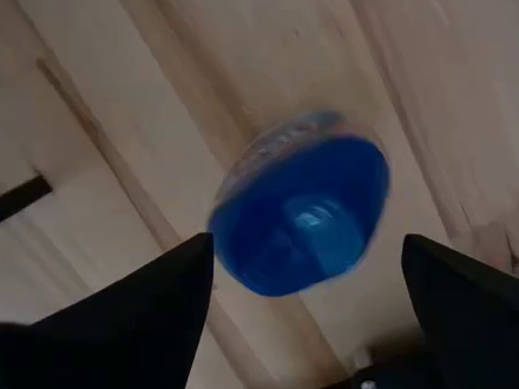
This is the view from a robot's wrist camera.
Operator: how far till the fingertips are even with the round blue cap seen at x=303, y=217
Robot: Approximately 0.6 centimetres.
